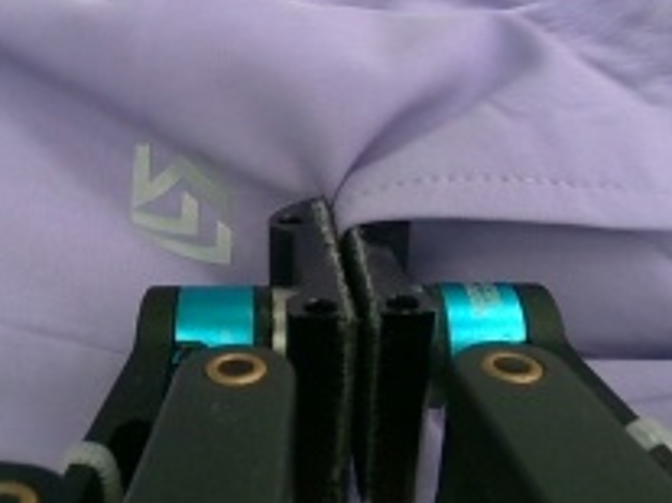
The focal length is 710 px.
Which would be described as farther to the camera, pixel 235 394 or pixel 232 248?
pixel 232 248

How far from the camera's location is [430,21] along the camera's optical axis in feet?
0.486

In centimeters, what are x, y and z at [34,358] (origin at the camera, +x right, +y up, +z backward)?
(-4.9, -1.7, -10.9)

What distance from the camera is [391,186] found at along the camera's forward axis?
0.418ft

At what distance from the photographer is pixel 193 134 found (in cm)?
13.4

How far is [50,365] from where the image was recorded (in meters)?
0.109

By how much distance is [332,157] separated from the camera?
129 mm

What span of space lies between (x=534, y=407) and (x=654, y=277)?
2.86 inches

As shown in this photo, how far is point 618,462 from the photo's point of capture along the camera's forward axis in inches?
2.42

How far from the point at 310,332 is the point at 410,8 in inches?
3.97

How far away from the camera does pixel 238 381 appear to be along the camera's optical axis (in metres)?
0.072

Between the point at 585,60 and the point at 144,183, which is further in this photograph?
the point at 585,60

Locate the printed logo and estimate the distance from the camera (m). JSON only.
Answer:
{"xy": [180, 206], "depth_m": 0.130}

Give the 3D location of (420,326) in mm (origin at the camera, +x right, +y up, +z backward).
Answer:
(10, -9, -85)

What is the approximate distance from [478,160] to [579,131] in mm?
23

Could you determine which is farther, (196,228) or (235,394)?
(196,228)

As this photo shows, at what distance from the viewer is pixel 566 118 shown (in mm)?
145
